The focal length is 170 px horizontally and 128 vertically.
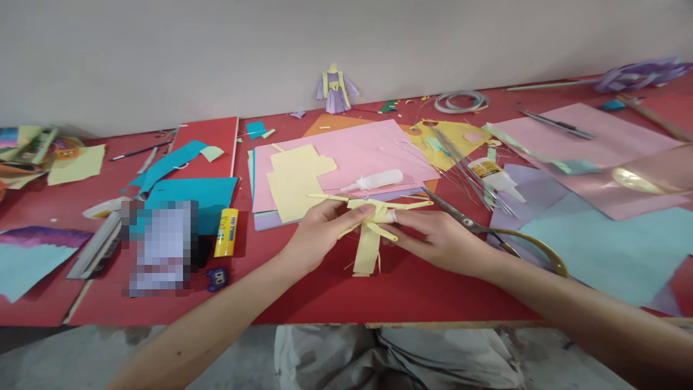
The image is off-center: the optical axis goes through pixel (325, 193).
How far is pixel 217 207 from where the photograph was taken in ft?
1.018

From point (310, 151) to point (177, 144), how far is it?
13.02 inches

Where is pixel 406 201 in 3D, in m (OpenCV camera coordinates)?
(0.133, 0.017, 0.280)

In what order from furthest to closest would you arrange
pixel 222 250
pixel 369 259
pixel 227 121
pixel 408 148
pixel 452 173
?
pixel 227 121 > pixel 408 148 > pixel 452 173 > pixel 222 250 > pixel 369 259

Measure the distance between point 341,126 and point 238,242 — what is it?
0.374 metres

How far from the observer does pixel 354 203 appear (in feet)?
0.653

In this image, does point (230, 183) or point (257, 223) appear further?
point (230, 183)

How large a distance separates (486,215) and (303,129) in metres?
0.406

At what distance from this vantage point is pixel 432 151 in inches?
12.62

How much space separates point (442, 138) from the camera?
13.16 inches

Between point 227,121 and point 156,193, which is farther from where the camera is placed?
point 227,121

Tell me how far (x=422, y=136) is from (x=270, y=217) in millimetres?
362

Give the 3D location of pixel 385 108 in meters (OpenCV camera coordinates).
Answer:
(0.143, -0.266, 0.402)

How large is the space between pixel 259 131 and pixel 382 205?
0.388 metres

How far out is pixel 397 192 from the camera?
284 mm

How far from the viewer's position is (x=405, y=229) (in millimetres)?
184

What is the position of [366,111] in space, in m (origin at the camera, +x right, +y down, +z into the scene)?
(0.099, -0.258, 0.405)

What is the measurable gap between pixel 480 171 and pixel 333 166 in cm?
23.9

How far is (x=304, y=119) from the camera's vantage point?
16.58 inches

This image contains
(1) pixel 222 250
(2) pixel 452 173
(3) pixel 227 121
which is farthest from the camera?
(3) pixel 227 121

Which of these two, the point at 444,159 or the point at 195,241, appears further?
the point at 444,159

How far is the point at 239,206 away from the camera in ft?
1.032

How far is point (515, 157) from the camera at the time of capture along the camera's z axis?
0.297m
